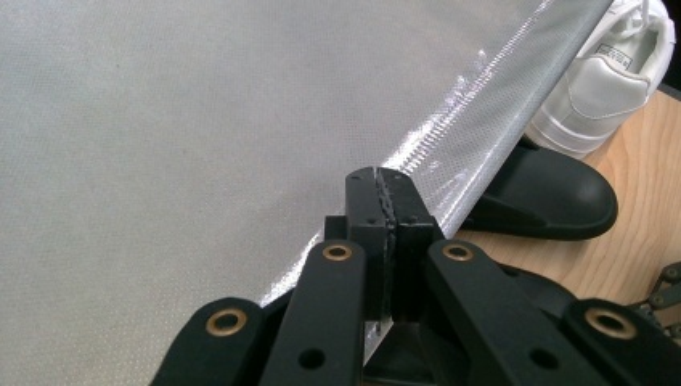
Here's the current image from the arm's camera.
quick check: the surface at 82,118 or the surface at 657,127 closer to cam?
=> The surface at 82,118
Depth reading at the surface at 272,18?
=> 6.4 inches
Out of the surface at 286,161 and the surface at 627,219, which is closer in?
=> The surface at 286,161
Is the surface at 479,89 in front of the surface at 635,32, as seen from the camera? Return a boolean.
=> True
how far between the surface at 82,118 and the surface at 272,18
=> 3.6 inches
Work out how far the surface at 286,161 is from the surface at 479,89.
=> 3.3 inches
